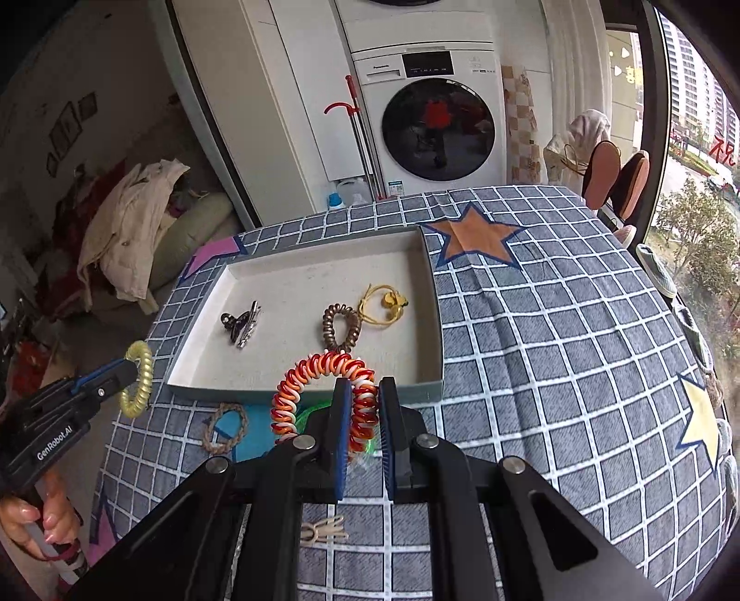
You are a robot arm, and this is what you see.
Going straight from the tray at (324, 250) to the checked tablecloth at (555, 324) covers 293 mm.
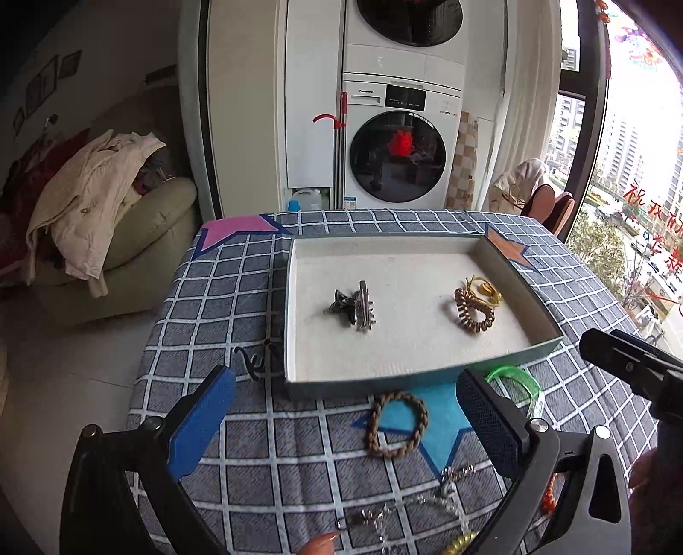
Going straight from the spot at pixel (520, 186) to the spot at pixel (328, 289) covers 1080 mm.
